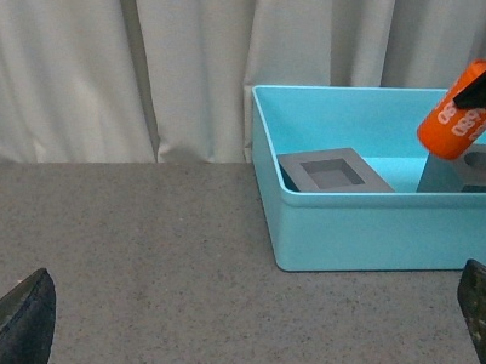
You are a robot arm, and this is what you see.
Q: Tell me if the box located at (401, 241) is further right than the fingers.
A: yes
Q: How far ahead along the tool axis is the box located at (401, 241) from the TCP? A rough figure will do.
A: about 29 cm
